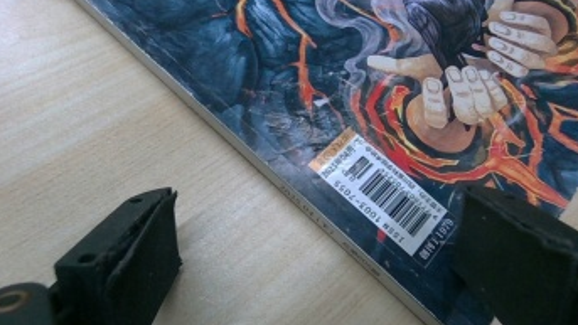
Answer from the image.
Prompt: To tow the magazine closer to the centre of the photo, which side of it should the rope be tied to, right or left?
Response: left

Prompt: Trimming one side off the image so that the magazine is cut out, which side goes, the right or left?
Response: right

